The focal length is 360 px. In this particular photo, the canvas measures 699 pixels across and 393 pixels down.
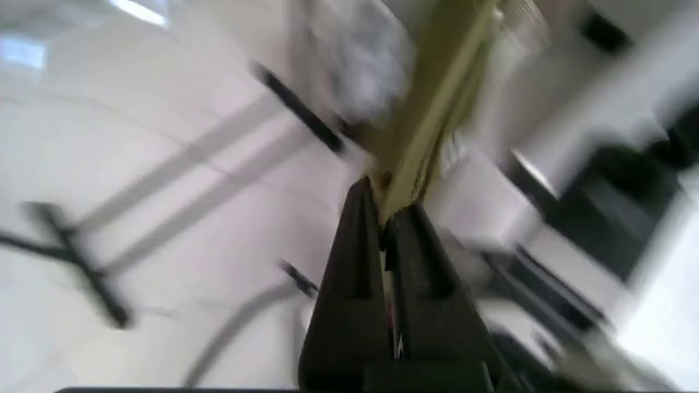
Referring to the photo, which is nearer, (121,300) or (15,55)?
(121,300)

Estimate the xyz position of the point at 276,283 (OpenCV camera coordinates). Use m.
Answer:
(-0.189, 0.224, 0.920)

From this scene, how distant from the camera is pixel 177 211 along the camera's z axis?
963 millimetres

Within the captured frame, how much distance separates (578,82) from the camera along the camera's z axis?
130.6cm

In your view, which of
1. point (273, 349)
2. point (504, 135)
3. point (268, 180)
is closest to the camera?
point (273, 349)

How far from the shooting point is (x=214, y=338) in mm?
854

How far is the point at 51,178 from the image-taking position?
95.6 cm

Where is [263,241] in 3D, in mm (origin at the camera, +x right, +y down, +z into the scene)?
(-231, 120, 958)

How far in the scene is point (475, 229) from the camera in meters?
1.05

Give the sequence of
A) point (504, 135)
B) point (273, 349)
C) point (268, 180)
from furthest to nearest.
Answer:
point (504, 135) → point (268, 180) → point (273, 349)

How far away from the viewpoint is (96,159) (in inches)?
38.98

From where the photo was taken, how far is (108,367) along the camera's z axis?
808 millimetres

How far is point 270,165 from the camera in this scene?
104.3 centimetres

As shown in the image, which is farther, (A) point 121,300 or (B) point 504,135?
(B) point 504,135

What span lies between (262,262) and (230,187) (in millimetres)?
239

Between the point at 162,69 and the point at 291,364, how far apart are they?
977 millimetres

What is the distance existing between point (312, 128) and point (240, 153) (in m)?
0.23

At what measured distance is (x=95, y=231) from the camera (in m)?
0.92

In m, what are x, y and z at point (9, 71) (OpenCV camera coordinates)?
(-1.033, -0.383, 1.059)

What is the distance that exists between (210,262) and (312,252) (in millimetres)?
269

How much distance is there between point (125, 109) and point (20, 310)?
592 millimetres

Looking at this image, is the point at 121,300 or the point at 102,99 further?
the point at 102,99

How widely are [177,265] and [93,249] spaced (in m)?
0.22
